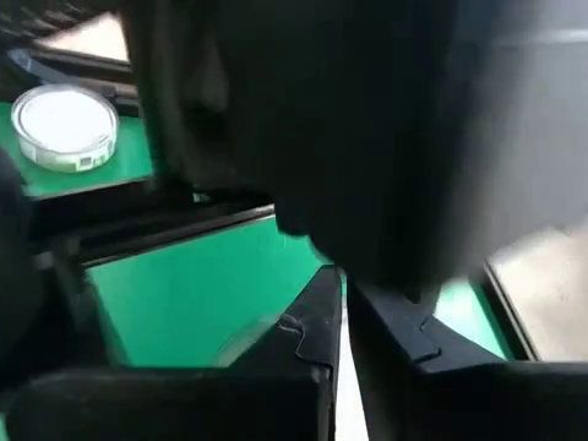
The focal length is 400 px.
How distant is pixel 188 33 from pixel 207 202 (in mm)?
43

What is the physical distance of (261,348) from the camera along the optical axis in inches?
2.51

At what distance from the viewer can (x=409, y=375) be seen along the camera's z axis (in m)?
0.058

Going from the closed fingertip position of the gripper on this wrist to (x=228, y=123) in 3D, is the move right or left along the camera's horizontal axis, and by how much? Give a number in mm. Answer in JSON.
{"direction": "left", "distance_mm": 29}

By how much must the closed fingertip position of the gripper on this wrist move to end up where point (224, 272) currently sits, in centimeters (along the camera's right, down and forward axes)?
(-8.2, 3.1, 27.8)

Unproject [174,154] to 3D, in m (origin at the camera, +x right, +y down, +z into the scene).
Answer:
(-0.027, -0.015, 0.092)

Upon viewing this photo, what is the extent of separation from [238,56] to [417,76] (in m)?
0.034

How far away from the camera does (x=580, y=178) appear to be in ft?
0.183

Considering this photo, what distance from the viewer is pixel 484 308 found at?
48.6 centimetres

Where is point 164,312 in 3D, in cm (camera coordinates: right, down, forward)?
(-11.0, 7.9, 34.5)

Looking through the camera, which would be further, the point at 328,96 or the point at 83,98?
the point at 83,98

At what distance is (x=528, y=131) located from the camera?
0.045 metres

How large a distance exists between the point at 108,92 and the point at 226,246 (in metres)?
0.215

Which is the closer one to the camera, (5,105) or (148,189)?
(148,189)

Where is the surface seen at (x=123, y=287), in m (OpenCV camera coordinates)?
(-0.145, 0.057, 0.344)

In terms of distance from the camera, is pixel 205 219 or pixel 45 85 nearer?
pixel 205 219

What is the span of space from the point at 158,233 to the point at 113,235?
0.034 ft

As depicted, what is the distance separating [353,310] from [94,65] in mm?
484

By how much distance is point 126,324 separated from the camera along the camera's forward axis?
329mm

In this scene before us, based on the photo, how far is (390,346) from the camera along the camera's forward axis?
0.067m

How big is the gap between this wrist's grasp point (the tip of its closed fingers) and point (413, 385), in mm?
51

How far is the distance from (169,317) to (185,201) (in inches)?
10.51

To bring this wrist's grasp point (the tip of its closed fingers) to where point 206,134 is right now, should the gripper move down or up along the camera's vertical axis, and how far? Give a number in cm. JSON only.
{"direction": "up", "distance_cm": 3.7}

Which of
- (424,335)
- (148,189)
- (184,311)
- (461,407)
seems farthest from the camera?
(184,311)

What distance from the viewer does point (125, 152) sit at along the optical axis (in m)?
0.422

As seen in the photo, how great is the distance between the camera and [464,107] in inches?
1.84

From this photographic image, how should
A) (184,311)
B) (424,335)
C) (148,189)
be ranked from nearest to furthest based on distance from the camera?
(424,335)
(148,189)
(184,311)
